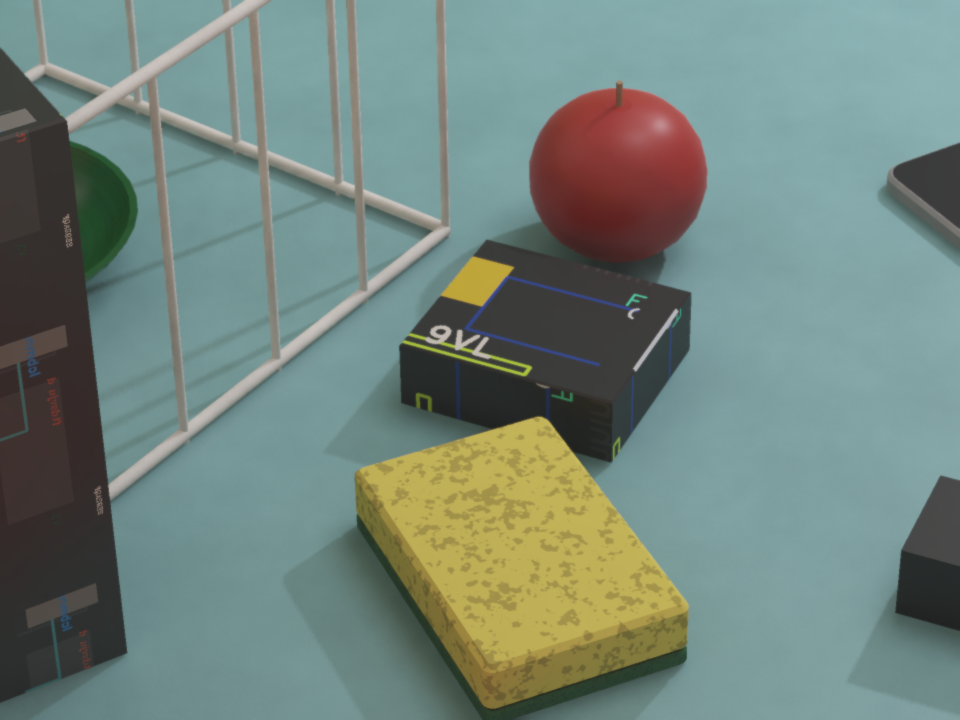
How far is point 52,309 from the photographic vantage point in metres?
0.90

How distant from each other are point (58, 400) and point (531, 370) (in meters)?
0.21

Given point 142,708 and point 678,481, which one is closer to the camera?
point 142,708

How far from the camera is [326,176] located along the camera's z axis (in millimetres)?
1202

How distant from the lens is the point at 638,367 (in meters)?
1.06

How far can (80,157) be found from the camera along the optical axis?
1188mm

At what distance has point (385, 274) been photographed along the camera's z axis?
1148 mm

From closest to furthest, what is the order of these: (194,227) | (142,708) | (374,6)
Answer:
(142,708)
(194,227)
(374,6)

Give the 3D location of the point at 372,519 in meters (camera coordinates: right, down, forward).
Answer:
(-0.036, 0.054, 1.016)

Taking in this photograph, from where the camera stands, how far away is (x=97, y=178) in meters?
1.18

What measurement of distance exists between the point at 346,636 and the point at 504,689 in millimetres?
69

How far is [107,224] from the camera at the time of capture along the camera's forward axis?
3.822 ft

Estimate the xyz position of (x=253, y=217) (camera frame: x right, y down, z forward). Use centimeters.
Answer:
(-9.0, -5.7, 119.0)

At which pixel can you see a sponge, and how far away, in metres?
[520,569], 0.980 metres

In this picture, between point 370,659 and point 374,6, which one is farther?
point 374,6

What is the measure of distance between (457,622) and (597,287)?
0.610ft

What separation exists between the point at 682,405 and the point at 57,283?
0.28 meters

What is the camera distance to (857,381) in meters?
1.10
